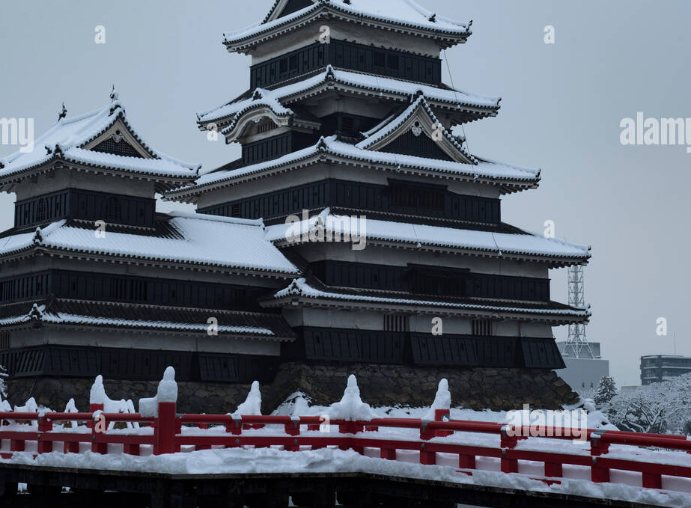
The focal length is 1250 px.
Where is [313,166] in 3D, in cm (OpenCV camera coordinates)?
(-165, -449, 6415)

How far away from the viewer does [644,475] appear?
60.1 feet

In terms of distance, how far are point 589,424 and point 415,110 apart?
27.3 metres

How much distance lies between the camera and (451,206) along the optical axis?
68.0 meters

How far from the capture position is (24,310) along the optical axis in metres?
54.7

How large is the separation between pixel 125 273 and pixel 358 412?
33.7 meters

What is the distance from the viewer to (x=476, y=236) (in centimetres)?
6688

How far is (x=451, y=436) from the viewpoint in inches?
946

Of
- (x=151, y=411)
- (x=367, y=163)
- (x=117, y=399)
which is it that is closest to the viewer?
(x=151, y=411)

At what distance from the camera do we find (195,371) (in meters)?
57.9

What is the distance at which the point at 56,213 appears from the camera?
58.3 meters

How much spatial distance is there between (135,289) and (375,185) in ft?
47.8

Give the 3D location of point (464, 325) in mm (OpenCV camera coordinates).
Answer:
(6233, 3764, 65639)

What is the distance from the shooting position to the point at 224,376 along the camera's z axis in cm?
5862

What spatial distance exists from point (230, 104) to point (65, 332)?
23.2m

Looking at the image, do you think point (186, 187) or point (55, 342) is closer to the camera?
point (55, 342)

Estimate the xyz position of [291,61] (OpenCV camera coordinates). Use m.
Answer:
(-3.05, -10.90, 71.00)

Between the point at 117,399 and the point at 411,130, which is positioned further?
the point at 411,130

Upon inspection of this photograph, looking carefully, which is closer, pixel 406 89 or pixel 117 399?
pixel 117 399

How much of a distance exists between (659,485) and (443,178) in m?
49.4

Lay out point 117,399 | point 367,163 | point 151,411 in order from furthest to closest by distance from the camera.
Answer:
point 367,163 → point 117,399 → point 151,411

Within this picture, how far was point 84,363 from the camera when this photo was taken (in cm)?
5450

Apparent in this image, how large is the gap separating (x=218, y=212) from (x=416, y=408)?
1787cm
